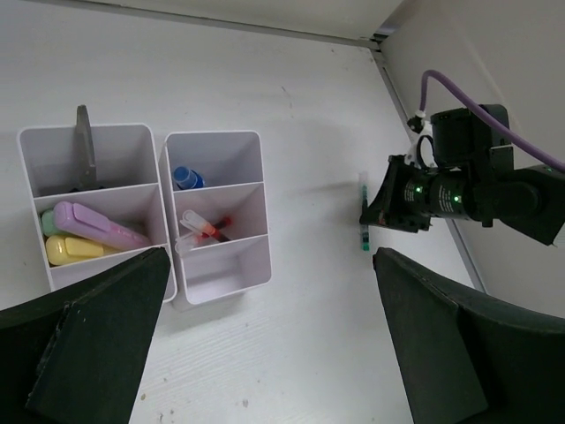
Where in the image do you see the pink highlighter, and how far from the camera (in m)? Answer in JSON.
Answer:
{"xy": [98, 223], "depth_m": 0.283}

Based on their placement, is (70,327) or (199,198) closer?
(70,327)

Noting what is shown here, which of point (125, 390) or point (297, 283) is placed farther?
point (297, 283)

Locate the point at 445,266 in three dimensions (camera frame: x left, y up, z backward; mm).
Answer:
(-284, -87, -607)

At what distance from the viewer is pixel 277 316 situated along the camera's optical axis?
43.1 cm

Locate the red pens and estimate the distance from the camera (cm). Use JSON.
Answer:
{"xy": [205, 229], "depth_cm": 32.9}

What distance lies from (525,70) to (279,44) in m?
0.427

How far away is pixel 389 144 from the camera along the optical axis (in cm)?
65.4

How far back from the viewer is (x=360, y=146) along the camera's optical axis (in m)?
0.613

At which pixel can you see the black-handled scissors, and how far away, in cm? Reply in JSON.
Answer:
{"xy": [84, 146], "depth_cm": 27.9}

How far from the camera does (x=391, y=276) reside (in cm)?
13.1

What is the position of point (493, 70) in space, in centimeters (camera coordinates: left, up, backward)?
(-38.4, 27.0, -62.8)

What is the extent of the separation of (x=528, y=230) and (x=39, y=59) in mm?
556

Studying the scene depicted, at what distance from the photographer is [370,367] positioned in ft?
1.531

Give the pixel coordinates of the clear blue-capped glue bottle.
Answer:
(185, 177)

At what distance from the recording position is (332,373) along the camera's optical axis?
1.439 feet

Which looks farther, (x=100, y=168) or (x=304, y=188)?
(x=304, y=188)

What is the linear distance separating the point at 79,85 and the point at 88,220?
0.238 metres

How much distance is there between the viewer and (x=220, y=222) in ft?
1.394

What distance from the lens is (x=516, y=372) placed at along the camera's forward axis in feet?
0.197
